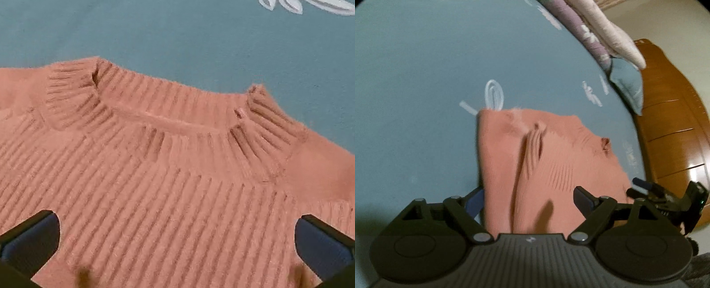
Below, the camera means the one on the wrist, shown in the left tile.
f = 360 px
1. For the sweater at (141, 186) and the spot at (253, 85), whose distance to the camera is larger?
spot at (253, 85)
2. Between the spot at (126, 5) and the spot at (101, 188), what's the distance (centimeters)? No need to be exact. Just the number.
21
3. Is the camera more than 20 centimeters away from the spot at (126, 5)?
yes
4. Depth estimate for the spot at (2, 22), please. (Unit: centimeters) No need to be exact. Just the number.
35
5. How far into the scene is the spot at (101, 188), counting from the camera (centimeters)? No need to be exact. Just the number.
22
